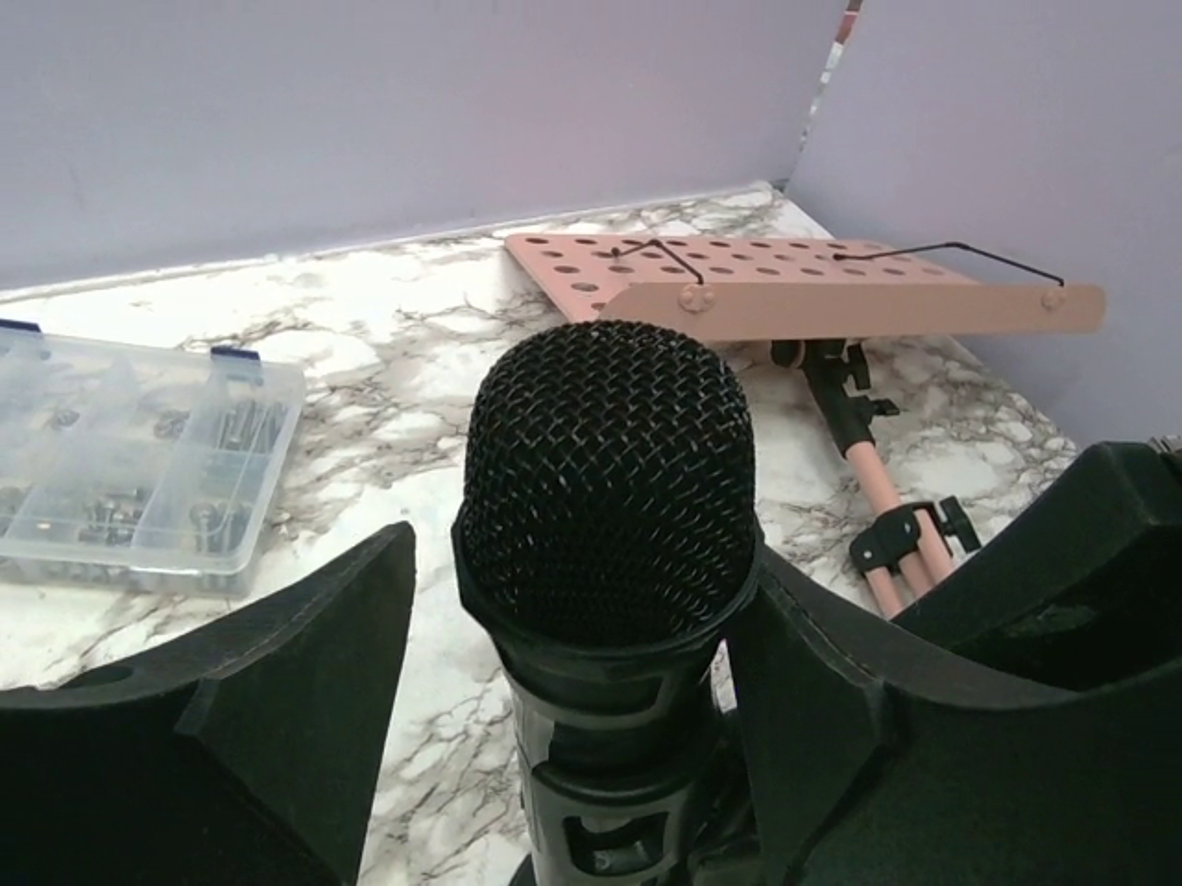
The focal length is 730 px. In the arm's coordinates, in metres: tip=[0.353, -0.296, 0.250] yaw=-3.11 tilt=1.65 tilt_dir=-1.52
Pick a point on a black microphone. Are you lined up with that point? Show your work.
Black microphone: at (610, 539)
Spot straight below the gripper: (564, 543)
Gap right in the picture ≈ 0.000 m
Gap up in the picture ≈ -0.029 m
Picture right, in the arm's axes = (cos(yaw), sin(yaw)) = (cos(-3.11), sin(-3.11)) = (-1.000, -0.032)
Picture up, in the arm's axes = (-sin(yaw), cos(yaw)) = (0.032, -1.000)
Move = gap right · picture right + gap up · picture up = 0.000 · (-1.000, -0.032) + (-0.029) · (0.032, -1.000) = (-0.001, 0.029) m
Goal = tip + move = (0.353, -0.296) + (-0.001, 0.029) = (0.352, -0.267) m
Length of the move = √((-0.001)² + 0.029²) = 0.029 m
Lined up (within 0.02 m)? 0.029 ≥ 0.02, so no
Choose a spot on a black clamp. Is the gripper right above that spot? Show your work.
Black clamp: at (889, 539)
Spot straight below the gripper: (564, 543)
Gap right in the picture ≈ 0.227 m
Gap up in the picture ≈ 0.177 m
Picture right, in the arm's axes = (cos(yaw), sin(yaw)) = (cos(-3.11), sin(-3.11)) = (-1.000, -0.032)
Picture up, in the arm's axes = (-sin(yaw), cos(yaw)) = (0.032, -1.000)
Move = gap right · picture right + gap up · picture up = 0.227 · (-1.000, -0.032) + 0.177 · (0.032, -1.000) = (-0.221, -0.184) m
Goal = tip + move = (0.353, -0.296) + (-0.221, -0.184) = (0.132, -0.480) m
Length of the move = √((-0.221)² + (-0.184)²) = 0.288 m
Lined up (within 0.02 m)? 0.288 ≥ 0.02, so no
